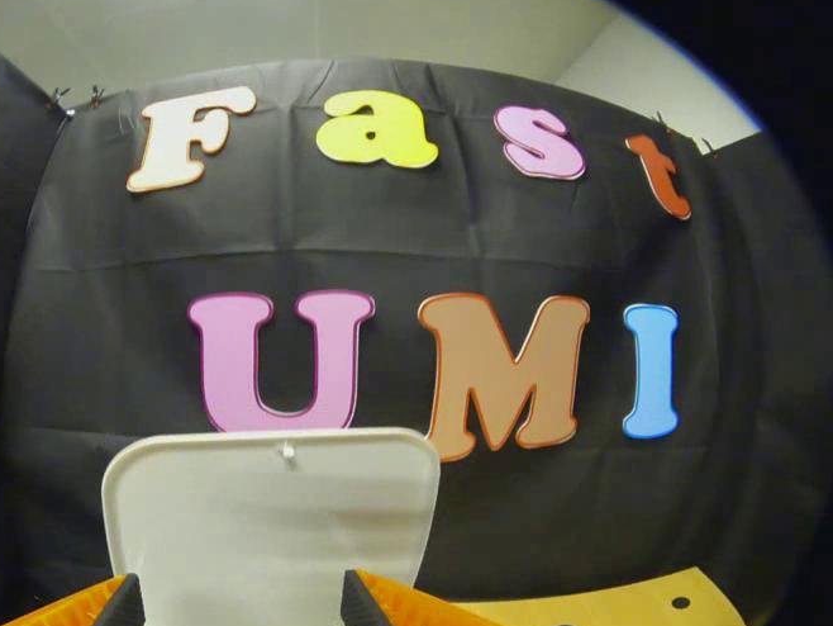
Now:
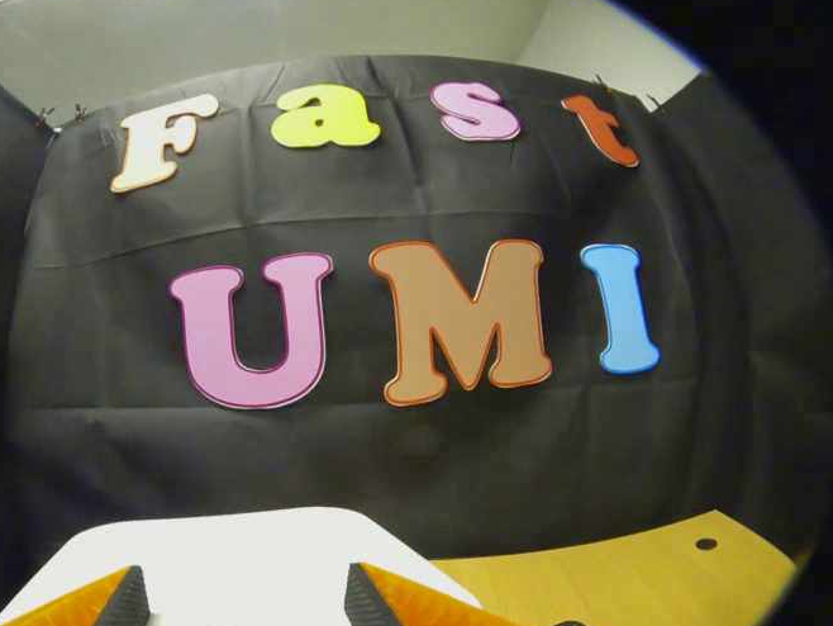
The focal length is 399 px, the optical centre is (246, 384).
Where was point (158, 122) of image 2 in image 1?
[186, 114]
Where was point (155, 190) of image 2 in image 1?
[177, 194]
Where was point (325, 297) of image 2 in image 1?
[363, 343]
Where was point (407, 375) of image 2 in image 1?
[437, 434]
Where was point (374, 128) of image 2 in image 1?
[431, 149]
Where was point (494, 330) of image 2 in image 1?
[530, 391]
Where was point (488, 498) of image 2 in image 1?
[492, 550]
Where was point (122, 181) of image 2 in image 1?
[140, 180]
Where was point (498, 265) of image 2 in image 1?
[545, 324]
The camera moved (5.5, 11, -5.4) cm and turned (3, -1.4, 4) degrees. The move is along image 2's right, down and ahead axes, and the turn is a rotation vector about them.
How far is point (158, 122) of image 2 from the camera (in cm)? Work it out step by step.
In image 1: (186, 114)
Lens distortion: too large to triangulate
Estimated depth ≈ 76.9 cm
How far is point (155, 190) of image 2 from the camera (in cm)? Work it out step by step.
In image 1: (177, 194)
Lens distortion: too large to triangulate
Estimated depth ≈ 74.9 cm
